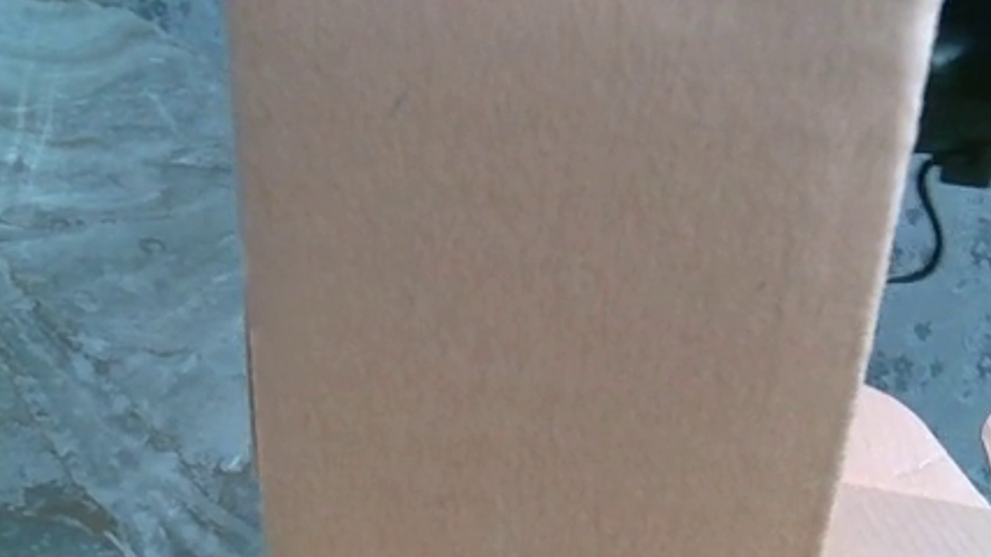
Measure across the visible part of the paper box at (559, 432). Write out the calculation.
Real size: about 3.9 cm
Edge pixels: (257, 445), (849, 421)
Size in the image = sqrt((849 - 257)^2 + (445 - 421)^2) = 592 px
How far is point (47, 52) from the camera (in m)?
0.545
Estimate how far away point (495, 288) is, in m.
0.057
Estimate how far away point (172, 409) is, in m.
0.368
